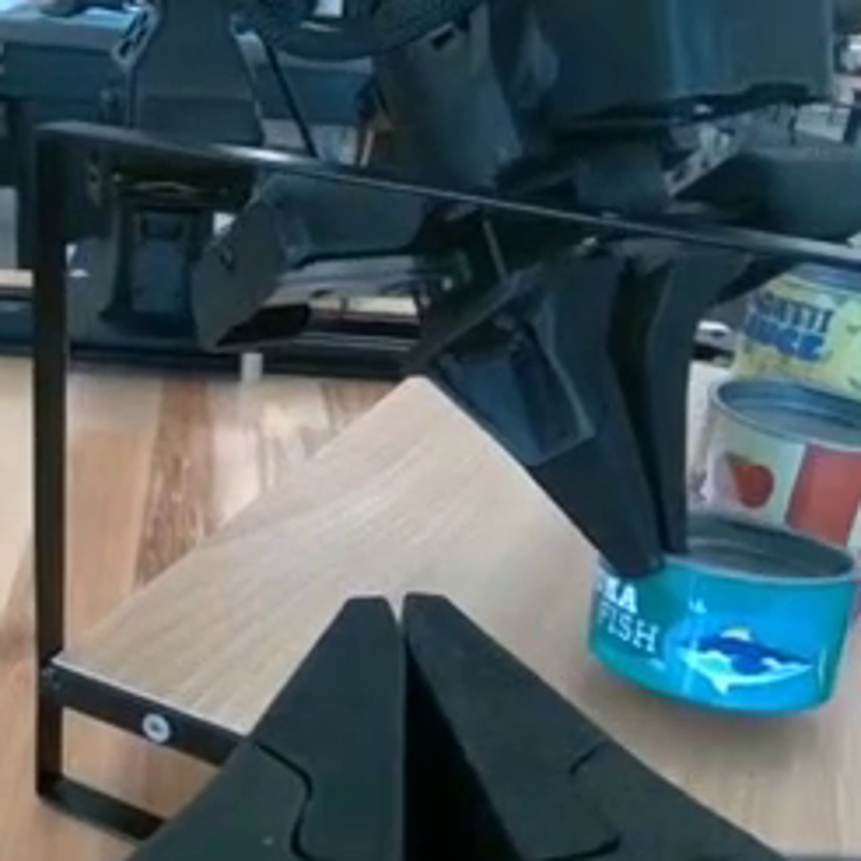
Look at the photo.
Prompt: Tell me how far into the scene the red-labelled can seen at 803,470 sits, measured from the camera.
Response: ~0.332 meters

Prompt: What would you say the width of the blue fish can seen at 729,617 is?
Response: ~0.064 meters

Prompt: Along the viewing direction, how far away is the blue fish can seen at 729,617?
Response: ~0.286 meters

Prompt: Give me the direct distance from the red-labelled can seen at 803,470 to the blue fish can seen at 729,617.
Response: ~0.072 meters

